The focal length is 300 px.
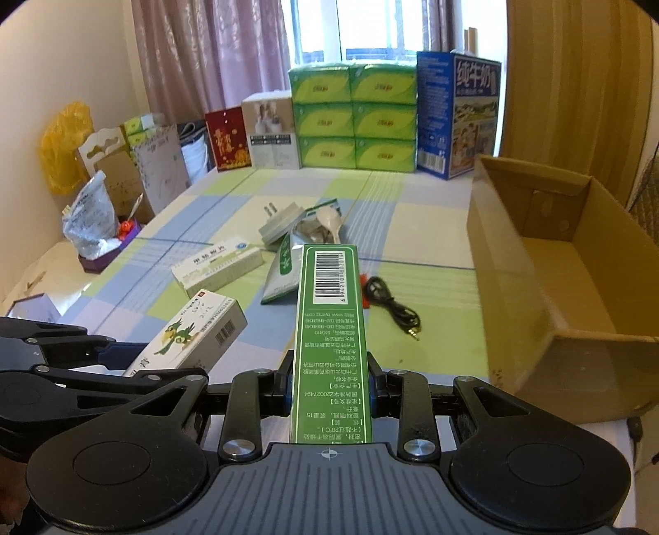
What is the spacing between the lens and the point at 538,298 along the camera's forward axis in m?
0.172

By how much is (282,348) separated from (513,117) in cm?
74.9

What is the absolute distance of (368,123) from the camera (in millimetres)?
584

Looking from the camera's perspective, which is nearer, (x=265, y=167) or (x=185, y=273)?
(x=185, y=273)

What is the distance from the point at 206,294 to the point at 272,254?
0.798ft

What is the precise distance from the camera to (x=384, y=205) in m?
0.537

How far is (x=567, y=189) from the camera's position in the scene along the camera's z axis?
35.5 centimetres

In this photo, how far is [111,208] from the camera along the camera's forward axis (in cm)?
103.2

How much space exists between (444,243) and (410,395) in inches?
15.89

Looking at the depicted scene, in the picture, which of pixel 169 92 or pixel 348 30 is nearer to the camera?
pixel 348 30

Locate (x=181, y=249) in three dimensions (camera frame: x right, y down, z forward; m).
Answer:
(-0.253, -0.062, 0.493)

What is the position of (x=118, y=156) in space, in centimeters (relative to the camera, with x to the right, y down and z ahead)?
(-87.3, -53.7, 99.1)

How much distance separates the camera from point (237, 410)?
0.071 meters

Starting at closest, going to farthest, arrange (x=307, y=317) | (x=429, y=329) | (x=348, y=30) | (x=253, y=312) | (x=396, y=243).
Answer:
(x=307, y=317) → (x=429, y=329) → (x=253, y=312) → (x=396, y=243) → (x=348, y=30)

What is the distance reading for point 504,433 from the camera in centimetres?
5.5

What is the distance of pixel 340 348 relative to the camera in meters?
0.114

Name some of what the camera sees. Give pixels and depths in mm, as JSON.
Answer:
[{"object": "open cardboard box", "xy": [577, 288], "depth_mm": 339}]

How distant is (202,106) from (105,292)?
1515mm
